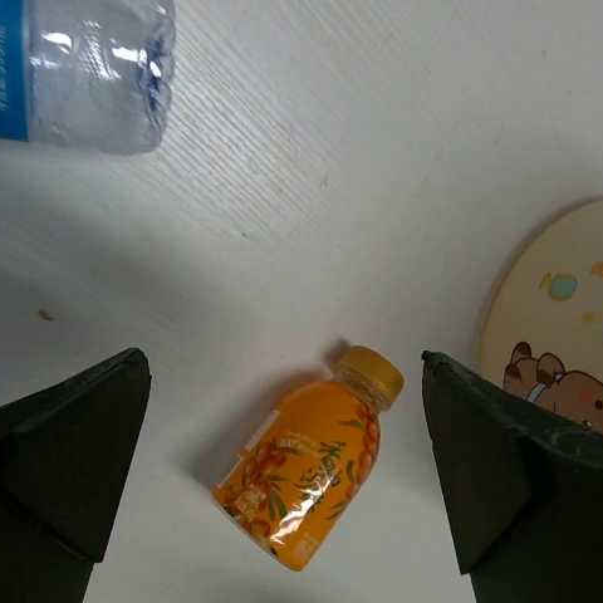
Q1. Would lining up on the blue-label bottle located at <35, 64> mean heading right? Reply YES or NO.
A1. NO

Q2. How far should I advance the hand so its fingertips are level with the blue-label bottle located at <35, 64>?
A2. 6.6 centimetres

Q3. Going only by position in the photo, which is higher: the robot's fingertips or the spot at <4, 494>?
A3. the robot's fingertips

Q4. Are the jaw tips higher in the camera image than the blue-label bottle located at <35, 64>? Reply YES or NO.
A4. NO

